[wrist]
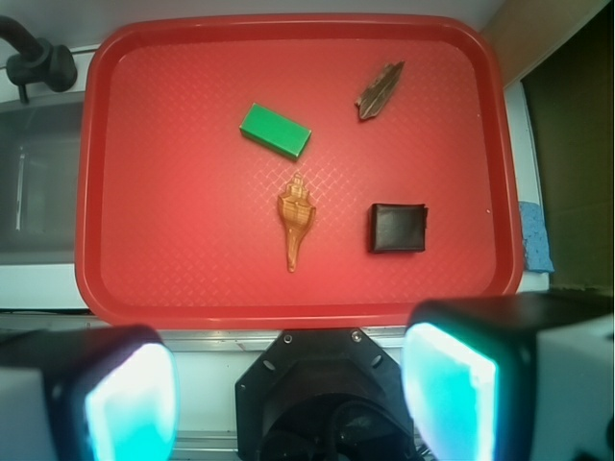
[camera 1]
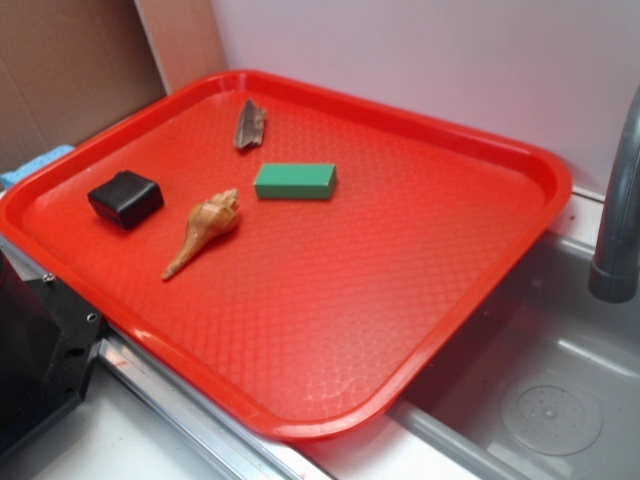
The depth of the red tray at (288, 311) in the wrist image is 283 mm.
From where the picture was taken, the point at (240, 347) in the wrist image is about 288 mm away.
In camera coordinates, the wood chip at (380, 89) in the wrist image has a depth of 303 mm.
